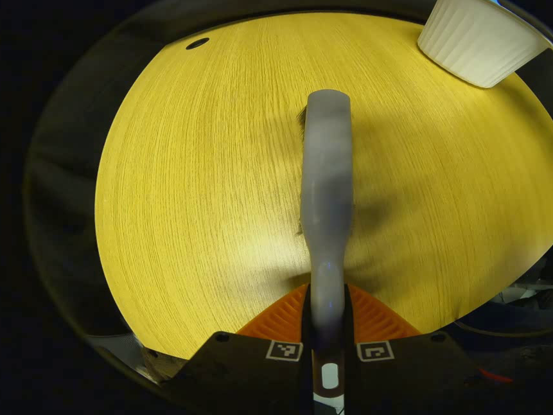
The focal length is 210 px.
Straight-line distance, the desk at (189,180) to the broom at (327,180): 5.5 inches.
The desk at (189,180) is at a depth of 7.4 inches.
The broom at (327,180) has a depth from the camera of 4.5 inches.
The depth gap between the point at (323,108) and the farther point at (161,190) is 2.9 inches.
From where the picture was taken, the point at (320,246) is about 4.4 inches away.
